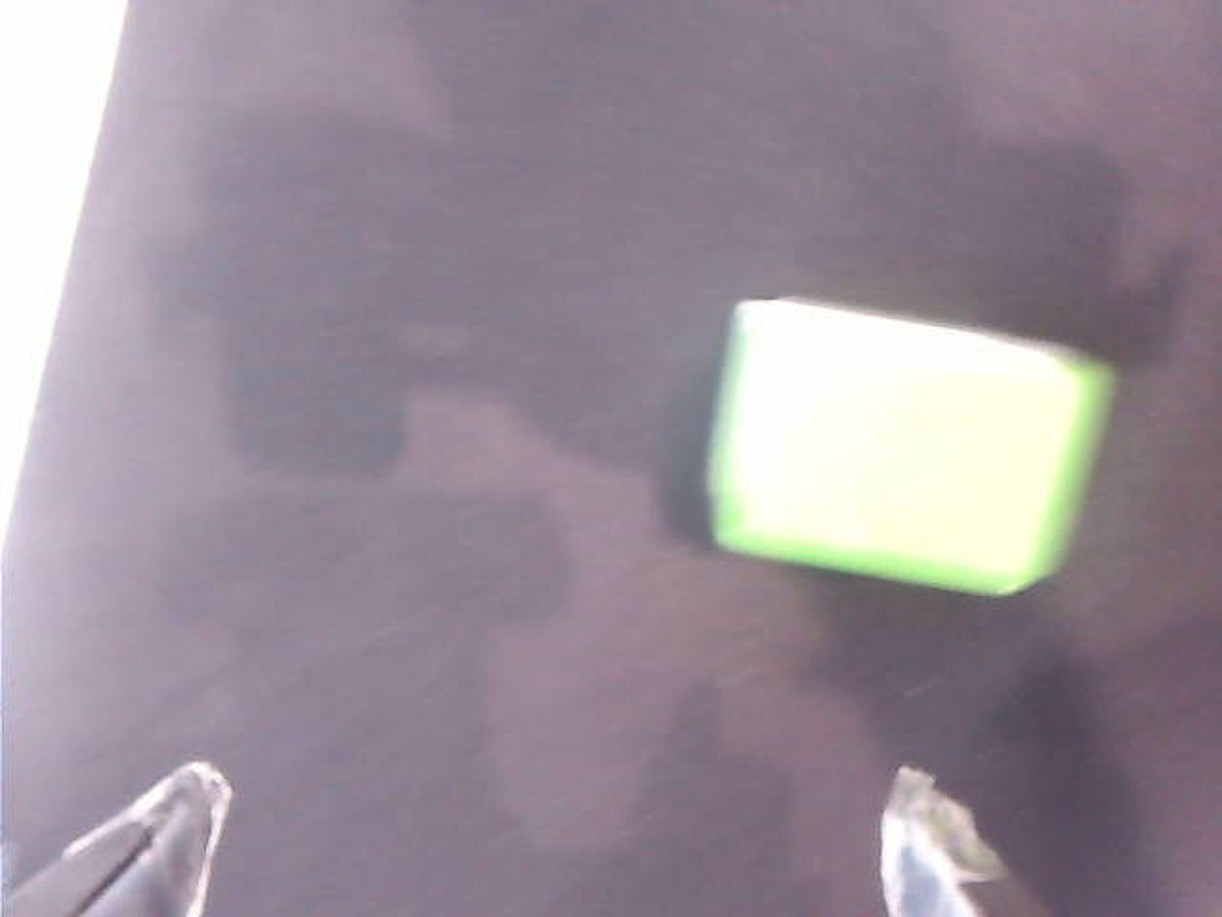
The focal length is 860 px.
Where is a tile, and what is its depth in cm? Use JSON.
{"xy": [898, 446], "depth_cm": 12.3}
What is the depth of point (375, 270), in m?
0.164
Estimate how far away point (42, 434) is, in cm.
18.3
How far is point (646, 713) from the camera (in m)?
0.188
